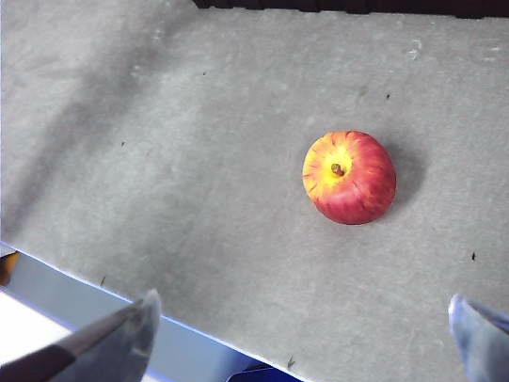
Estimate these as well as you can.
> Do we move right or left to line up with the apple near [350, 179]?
right
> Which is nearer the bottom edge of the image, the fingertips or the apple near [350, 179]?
the fingertips
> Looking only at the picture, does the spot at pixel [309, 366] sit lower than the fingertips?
yes
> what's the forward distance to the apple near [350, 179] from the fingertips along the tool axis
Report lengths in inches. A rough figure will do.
7 in
